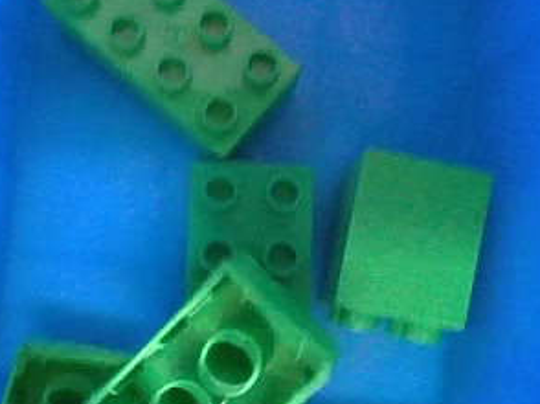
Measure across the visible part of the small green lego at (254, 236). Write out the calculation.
True size ≈ 3.0 cm
Endpoints: (190, 236), (311, 236)
Size in the image = 311 - 190 = 121 px
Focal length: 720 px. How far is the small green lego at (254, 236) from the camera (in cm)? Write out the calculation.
Depth = focal length × true size / size in the image = 720 × 3.0 / 121 = 17.9 cm
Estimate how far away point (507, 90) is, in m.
0.19
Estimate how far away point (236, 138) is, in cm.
18.3
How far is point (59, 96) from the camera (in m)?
0.20
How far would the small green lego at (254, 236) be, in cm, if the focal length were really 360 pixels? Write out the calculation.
Depth = focal length × true size / size in the image = 360 × 3.0 / 121 = 8.9 cm
